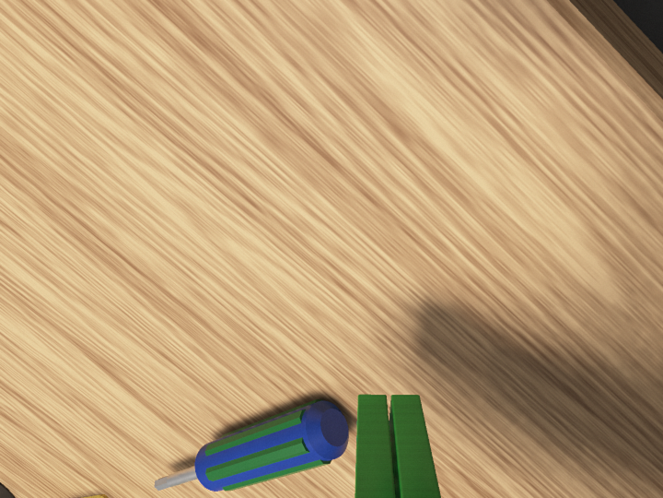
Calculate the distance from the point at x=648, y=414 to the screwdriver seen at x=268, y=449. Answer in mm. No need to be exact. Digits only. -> 104
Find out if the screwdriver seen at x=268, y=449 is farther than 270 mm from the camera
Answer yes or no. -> No
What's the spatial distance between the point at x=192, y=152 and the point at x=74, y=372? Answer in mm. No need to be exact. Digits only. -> 128
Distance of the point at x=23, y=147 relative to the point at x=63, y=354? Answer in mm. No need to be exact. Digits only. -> 91
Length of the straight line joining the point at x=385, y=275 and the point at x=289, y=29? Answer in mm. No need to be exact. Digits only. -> 61
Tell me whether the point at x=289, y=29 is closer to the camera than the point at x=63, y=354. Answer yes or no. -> Yes
